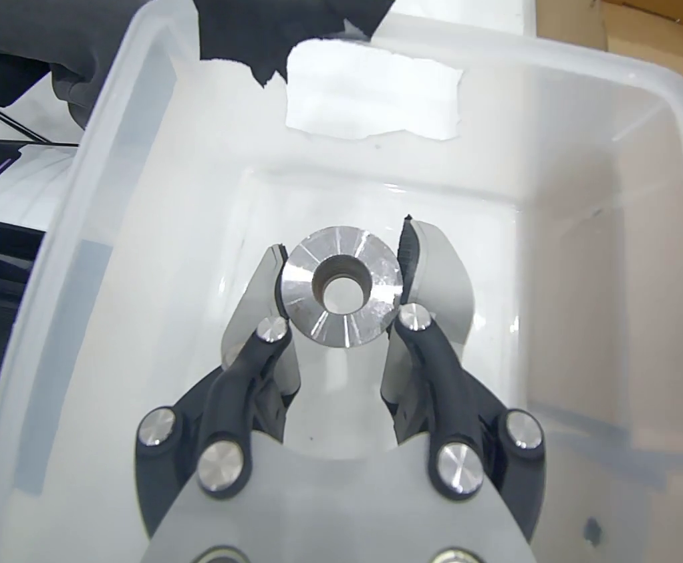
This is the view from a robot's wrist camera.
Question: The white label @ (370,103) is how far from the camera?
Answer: 5.1 inches

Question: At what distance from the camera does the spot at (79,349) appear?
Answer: 4.0 inches

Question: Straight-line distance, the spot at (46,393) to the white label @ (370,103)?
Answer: 5.8 inches

